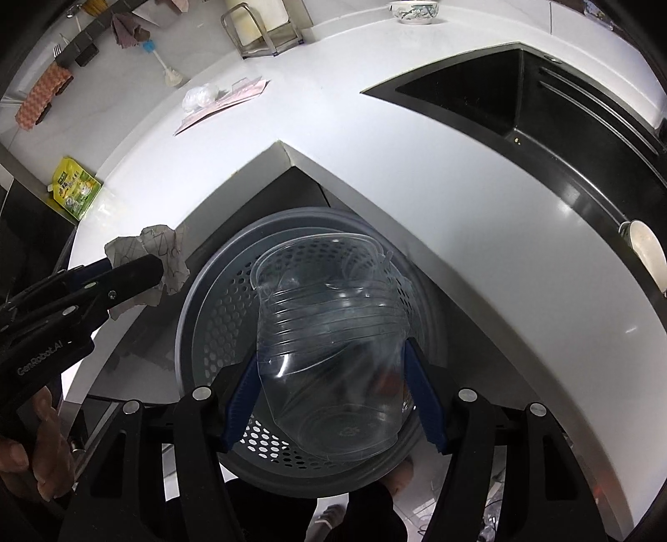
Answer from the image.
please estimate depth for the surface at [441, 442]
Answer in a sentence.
Along the camera's viewing axis, the surface at [441, 442] is 6.3 cm out.
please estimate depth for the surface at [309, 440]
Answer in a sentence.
Along the camera's viewing axis, the surface at [309, 440] is 10.4 cm out.
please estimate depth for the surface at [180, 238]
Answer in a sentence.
Along the camera's viewing axis, the surface at [180, 238] is 13.8 cm out.
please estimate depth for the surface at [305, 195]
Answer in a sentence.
Along the camera's viewing axis, the surface at [305, 195] is 27.1 cm out.
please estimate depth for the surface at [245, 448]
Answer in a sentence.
Along the camera's viewing axis, the surface at [245, 448] is 20.6 cm out.
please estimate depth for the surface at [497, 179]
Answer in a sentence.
Along the camera's viewing axis, the surface at [497, 179] is 12.7 cm out.
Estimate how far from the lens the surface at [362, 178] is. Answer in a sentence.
The picture puts the surface at [362, 178] at a depth of 15.4 cm.
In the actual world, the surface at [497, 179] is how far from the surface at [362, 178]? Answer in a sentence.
Measured point to point, the surface at [497, 179] and the surface at [362, 178] are 8.7 cm apart.
